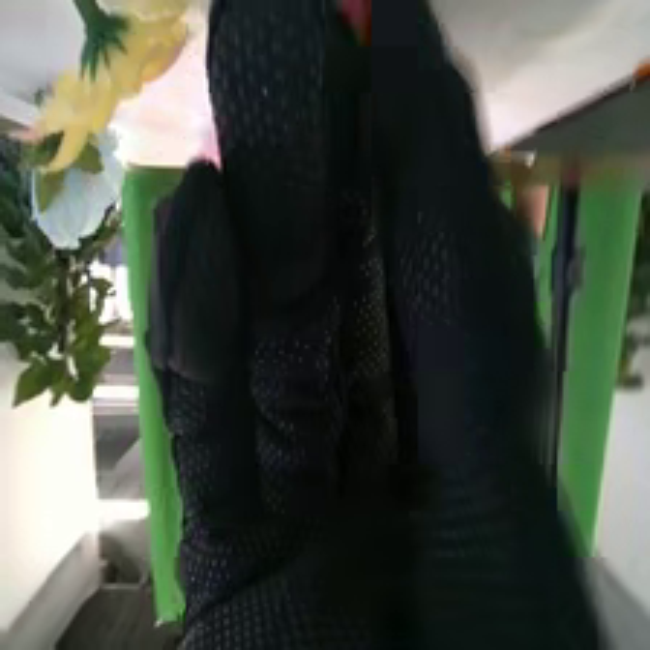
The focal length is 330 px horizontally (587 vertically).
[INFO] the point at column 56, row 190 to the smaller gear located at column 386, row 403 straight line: Smaller gear not visible
[INFO] distance from camera to the pale flower located at column 76, row 204: 6.1 inches
